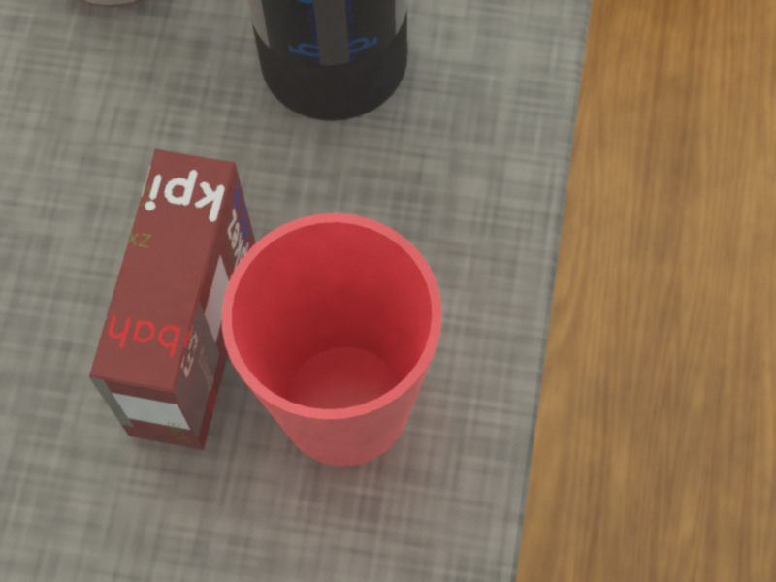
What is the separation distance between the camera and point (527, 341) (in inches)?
20.28

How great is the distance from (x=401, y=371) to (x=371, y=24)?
12.5 cm

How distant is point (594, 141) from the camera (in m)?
1.530

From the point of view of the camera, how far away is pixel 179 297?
0.449 meters

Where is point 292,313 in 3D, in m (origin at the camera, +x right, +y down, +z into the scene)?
(-0.033, 0.008, 0.475)

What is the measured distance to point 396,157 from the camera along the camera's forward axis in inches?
21.45

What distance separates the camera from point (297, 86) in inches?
20.95

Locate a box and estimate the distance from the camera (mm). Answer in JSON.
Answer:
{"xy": [174, 301], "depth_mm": 449}

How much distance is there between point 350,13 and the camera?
484 millimetres

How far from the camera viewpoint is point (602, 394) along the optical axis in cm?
142.0

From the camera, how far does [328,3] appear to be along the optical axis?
18.71 inches

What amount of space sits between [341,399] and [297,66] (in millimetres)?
125

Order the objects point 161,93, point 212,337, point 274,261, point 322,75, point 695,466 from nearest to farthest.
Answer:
point 274,261 < point 212,337 < point 322,75 < point 161,93 < point 695,466

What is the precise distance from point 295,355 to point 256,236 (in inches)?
2.32

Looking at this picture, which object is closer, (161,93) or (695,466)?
(161,93)

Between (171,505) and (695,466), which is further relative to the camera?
(695,466)

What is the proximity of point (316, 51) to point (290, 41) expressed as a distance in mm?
10

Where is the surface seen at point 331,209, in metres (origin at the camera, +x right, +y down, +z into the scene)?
(-0.022, -0.032, 0.537)
